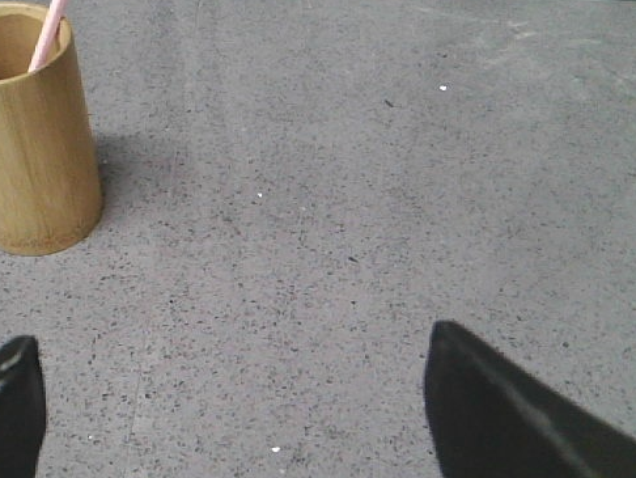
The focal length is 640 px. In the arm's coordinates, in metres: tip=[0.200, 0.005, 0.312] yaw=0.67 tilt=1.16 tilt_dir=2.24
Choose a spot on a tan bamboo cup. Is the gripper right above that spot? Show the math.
Tan bamboo cup: at (15, 132)
Spot straight below the gripper: below the image
Gap right in the image ≈ -0.115 m
Gap up in the image ≈ 0.201 m
Image right, in the arm's axes = (cos(yaw), sin(yaw)) = (cos(0.67), sin(0.67)) = (0.784, 0.621)
Image up, in the arm's axes = (-sin(yaw), cos(yaw)) = (-0.621, 0.784)
Move = gap right × image right + gap up × image up = -0.115 × (0.784, 0.621) + 0.201 × (-0.621, 0.784) = (-0.215, 0.086) m
New position = tip + move = (0.200, 0.005) + (-0.215, 0.086) = (-0.015, 0.091) m
Distance to move = √((-0.215)² + 0.086²) = 0.232 m
Lined up (within 0.02 m)? 0.232 ≥ 0.02, so no
